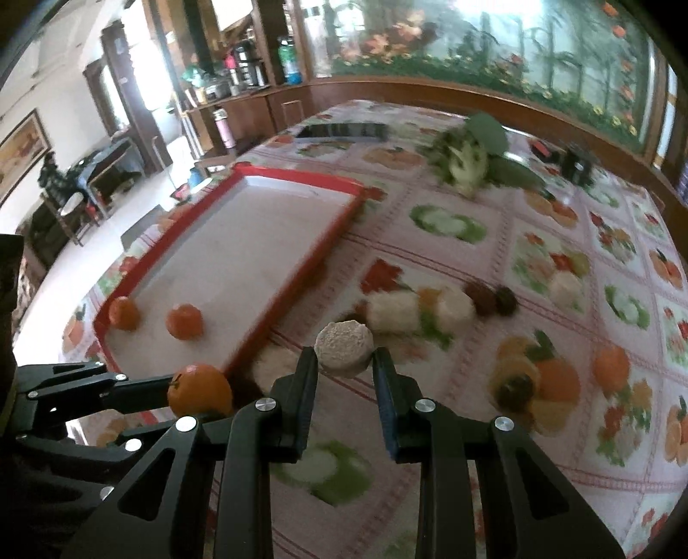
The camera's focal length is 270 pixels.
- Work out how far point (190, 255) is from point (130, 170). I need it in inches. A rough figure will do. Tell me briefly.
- From point (190, 255) to point (130, 170) it is 158 in.
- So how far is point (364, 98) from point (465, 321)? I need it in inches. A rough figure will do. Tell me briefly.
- From point (364, 98) to point (465, 321) it is 51 in.
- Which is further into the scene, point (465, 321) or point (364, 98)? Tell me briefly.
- When point (465, 321) and point (364, 98) are compared by camera distance, the farther is point (364, 98).
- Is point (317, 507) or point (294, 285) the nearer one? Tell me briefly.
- Depth-wise, of point (317, 507) and point (294, 285), the nearer is point (317, 507).
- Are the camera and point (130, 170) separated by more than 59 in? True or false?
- True.
